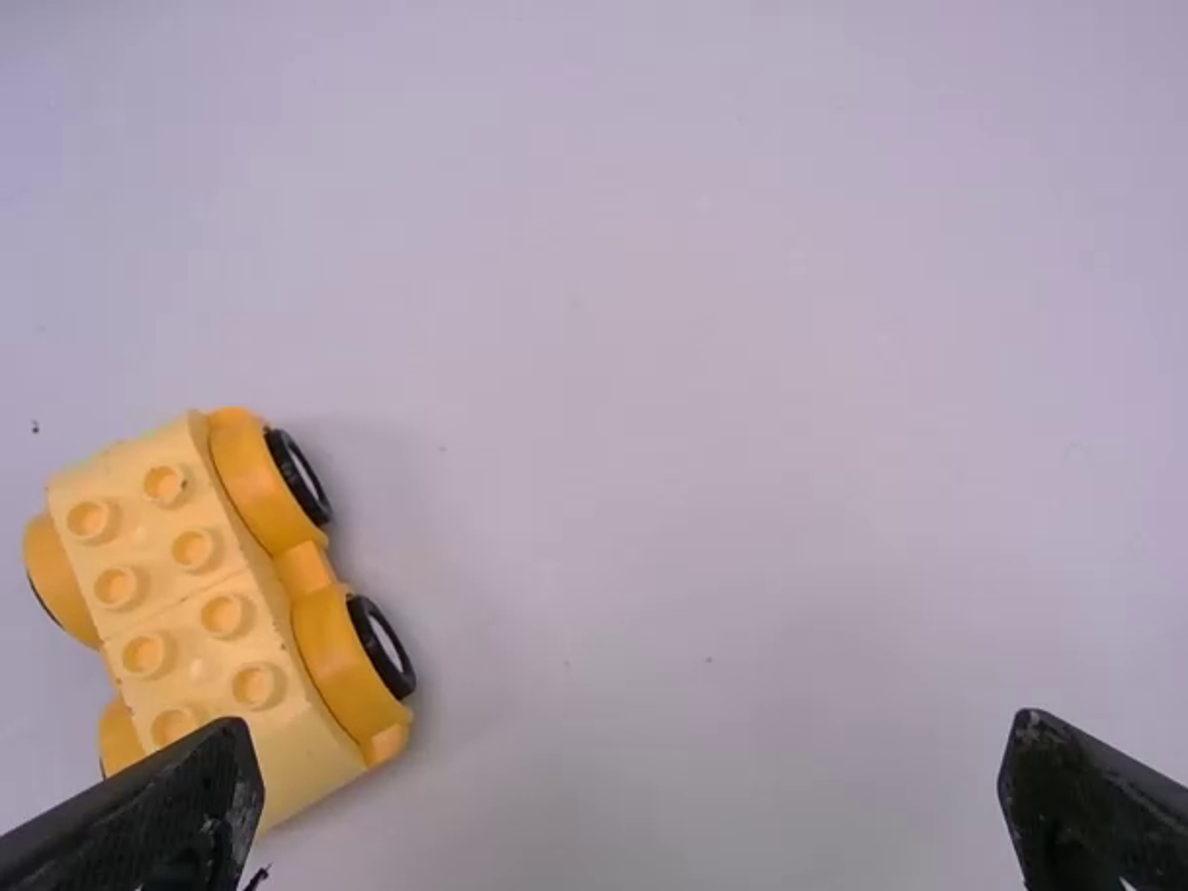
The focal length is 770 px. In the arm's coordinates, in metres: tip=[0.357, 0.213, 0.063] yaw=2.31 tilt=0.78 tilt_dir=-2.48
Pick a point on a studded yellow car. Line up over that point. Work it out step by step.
Studded yellow car: pixel (208, 608)
Where the gripper would land: (604, 749)
Offset right in the picture: about -0.082 m
Offset up in the picture: about 0.029 m
Picture right, in the arm's axes = (cos(yaw), sin(yaw)) = (cos(2.31), sin(2.31)) = (-0.674, 0.739)
Picture up, in the arm's axes = (-sin(yaw), cos(yaw)) = (-0.739, -0.674)
Move = offset right * picture right + offset up * picture up = -0.082 * (-0.674, 0.739) + 0.029 * (-0.739, -0.674) = (0.034, -0.080) m
Target = tip + move = (0.357, 0.213) + (0.034, -0.080) = (0.391, 0.133) m
Distance to move = sqrt(0.034^2 + (-0.080)^2) = 0.087 m
Already lined up (within 0.02 m)? 0.087 >= 0.02, so no
